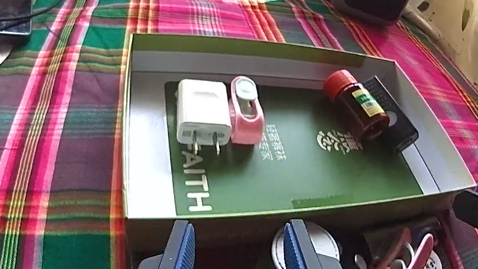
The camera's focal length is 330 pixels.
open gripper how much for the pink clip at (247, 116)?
2.1 centimeters
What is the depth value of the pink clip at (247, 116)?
20.9 centimeters
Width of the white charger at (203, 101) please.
3.2 centimeters
